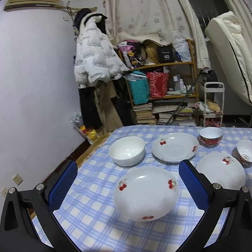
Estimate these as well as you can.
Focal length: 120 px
> Tell me how far into the scene the cherry plate at x=145, y=193 sits, measured from the camera.
A) 31 cm
B) 56 cm
C) 17 cm
D) 101 cm
A)
> Point x=219, y=55 and point x=102, y=152: which is further from the camera?
A) point x=102, y=152
B) point x=219, y=55
B)
> Find the distance between point x=111, y=30 and the camera.
A) 34 cm
B) 185 cm
C) 105 cm
D) 60 cm
C)
> is the camera less than 50 cm away from point x=109, y=29
A) Yes
B) No
B)
